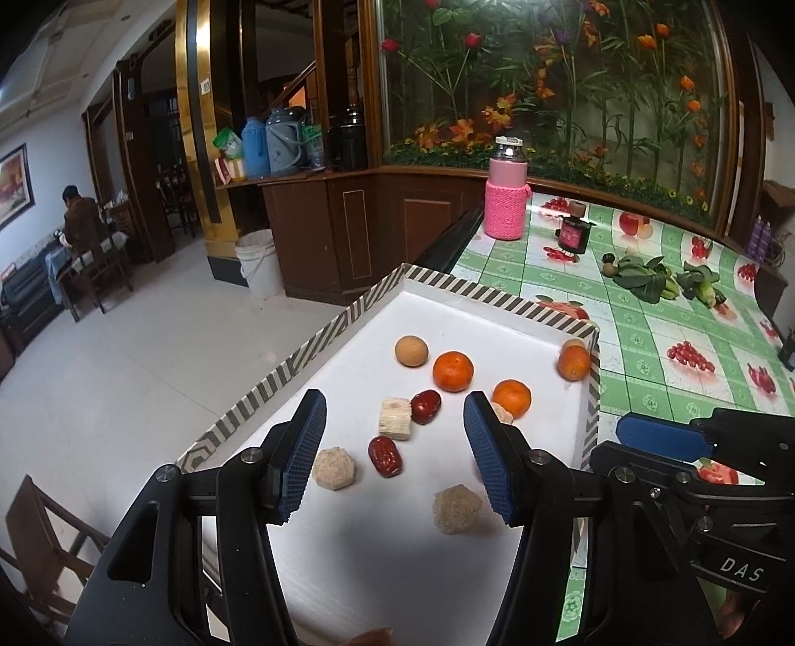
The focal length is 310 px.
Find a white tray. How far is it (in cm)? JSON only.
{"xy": [362, 557], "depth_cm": 14.0}
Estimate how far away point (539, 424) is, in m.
0.214
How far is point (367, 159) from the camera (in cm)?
132.2
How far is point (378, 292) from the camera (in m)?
0.305
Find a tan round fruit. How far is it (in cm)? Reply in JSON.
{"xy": [410, 348], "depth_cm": 25.2}
